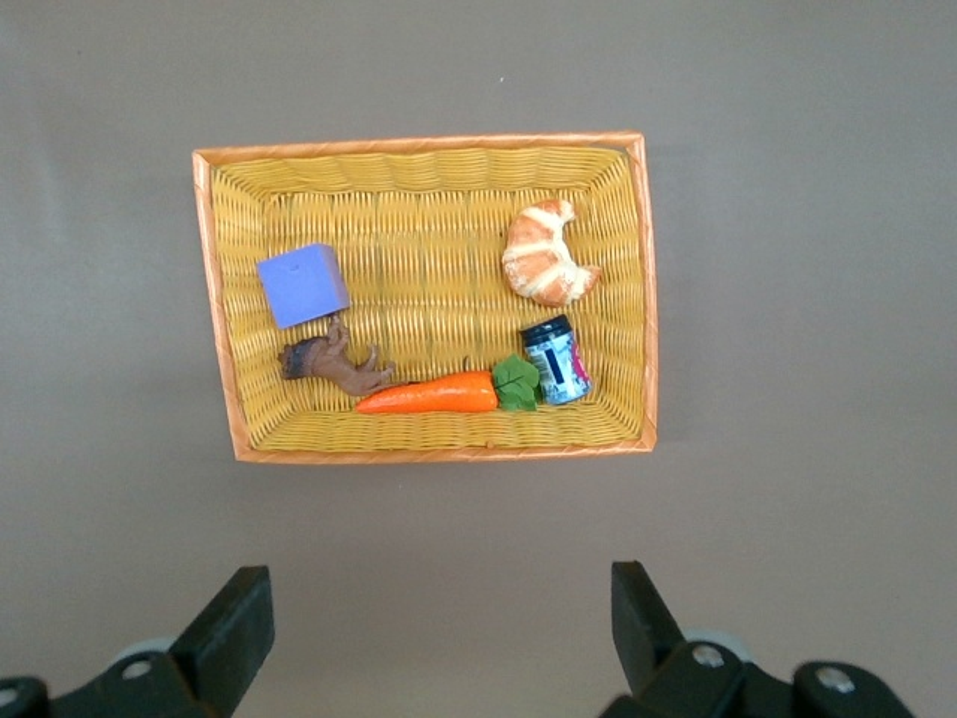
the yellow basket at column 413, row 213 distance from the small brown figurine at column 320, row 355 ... 6.4 inches
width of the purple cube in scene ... 2.7 inches
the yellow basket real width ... 15.4 inches
